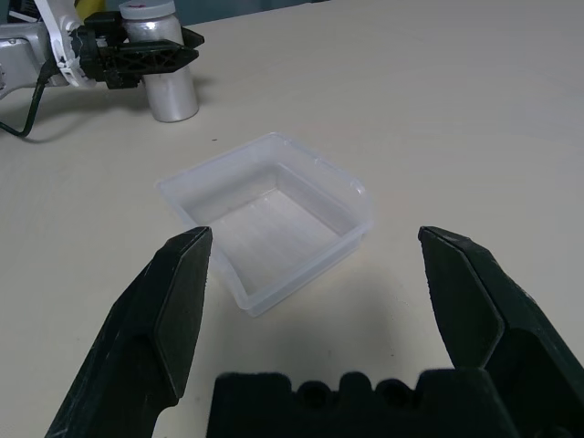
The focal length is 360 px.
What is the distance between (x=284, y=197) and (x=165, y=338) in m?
0.197

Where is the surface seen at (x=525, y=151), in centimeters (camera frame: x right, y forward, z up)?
(19.9, 29.8, 5.6)

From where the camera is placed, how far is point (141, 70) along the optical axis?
1.059 feet

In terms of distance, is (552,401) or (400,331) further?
(400,331)

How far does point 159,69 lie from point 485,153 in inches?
11.58

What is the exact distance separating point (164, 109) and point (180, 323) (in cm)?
31.6

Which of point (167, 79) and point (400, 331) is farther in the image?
point (167, 79)

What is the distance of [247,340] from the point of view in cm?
19.3

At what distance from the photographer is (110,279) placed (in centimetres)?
22.0

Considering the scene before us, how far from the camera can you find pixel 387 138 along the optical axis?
0.326 meters

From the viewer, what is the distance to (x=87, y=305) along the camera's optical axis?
0.682ft

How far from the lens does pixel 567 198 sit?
253mm

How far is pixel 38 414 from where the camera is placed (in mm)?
169

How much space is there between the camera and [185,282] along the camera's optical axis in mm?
97

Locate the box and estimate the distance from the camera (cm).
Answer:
(269,220), 25.5 cm

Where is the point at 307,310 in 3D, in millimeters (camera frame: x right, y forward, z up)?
(12, 203, -52)

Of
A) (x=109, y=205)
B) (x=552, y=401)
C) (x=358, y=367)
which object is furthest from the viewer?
(x=109, y=205)
